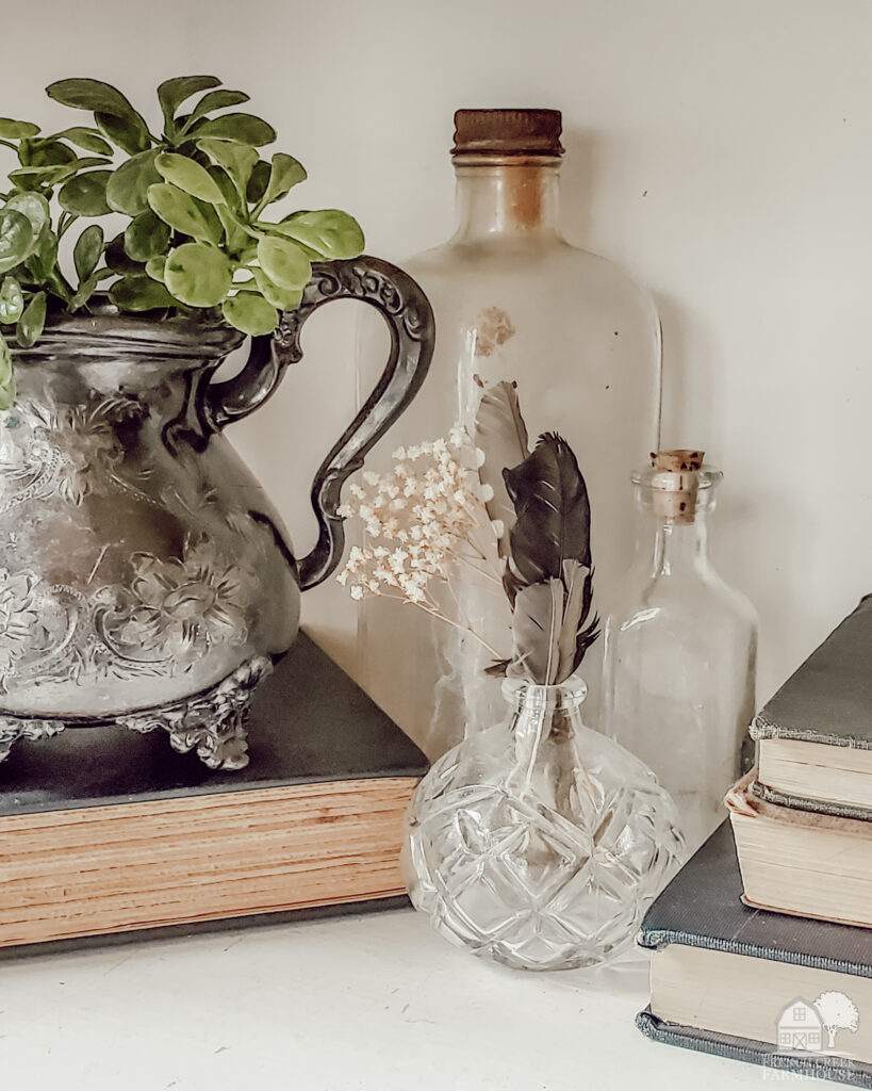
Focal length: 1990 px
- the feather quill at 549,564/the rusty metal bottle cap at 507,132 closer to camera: the feather quill
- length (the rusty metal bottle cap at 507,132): 0.037 m
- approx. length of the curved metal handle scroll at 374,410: 0.108 m
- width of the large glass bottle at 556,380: 0.108 m
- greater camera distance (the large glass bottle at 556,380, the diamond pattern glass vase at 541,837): the large glass bottle
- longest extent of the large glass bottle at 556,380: 0.235 m
